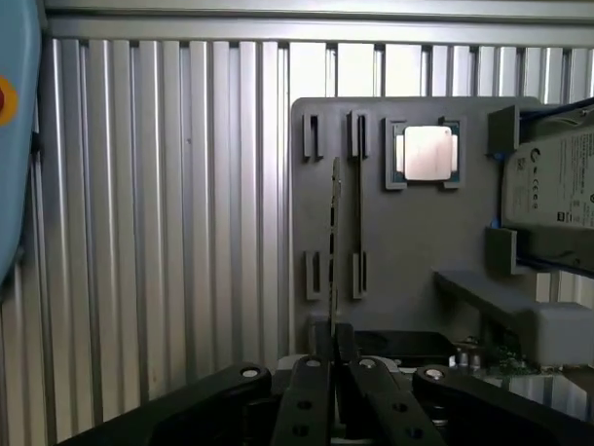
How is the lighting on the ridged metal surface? It is uneven, with bright reflections near the top and darker areas elsewhere.
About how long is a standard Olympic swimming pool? A standard Olympic swimming pool is 50 meters long.
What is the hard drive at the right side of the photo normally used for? It is used to store computer data and files.
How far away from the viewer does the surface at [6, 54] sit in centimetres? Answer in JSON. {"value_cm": 25.9}
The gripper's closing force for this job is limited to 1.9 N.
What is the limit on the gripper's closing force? 1.9 N
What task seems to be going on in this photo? A robot gripper seems to be handling computer parts at a gray holder, perhaps placing or picking up a thin board.
